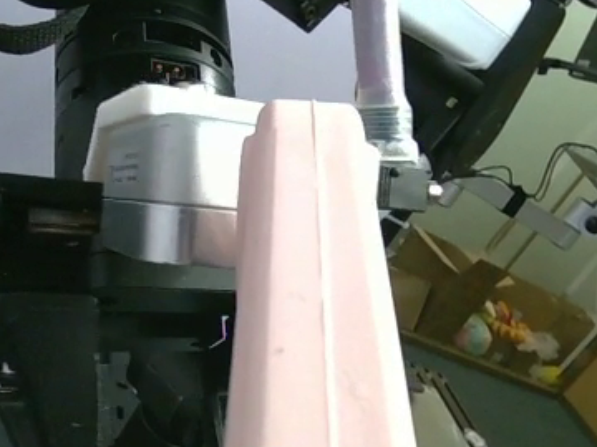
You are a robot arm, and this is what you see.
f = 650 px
(1) i need the depth for the spot at (478, 396)
a) 533.1 inches b) 257.3 inches c) 1104.7 inches d) 124.2 inches
Solution: d
(2) Please estimate how far the spot at (297, 158) lies from the spot at (292, 225).
Solution: 0.5 inches
(3) Is the spot at (58, 406) farther from the camera than the spot at (566, 340)?
a) No b) Yes
Solution: a
(4) In this picture, how far from the camera is the spot at (292, 225)?
a) 2.1 inches b) 3.7 inches
Solution: b
(5) depth from camera for the spot at (198, 53)
a) 11.6 inches b) 5.4 inches c) 7.9 inches
Solution: c
(6) Along the viewing direction, how far away is the spot at (297, 158)?
a) 7.2 inches b) 2.3 inches c) 1.3 inches d) 4.1 inches
Solution: d
(7) If you stretched a string from the spot at (198, 53) straight to the spot at (58, 406), how long would it be?
a) 4.5 inches b) 2.3 inches c) 8.7 inches d) 1.2 inches
Solution: a
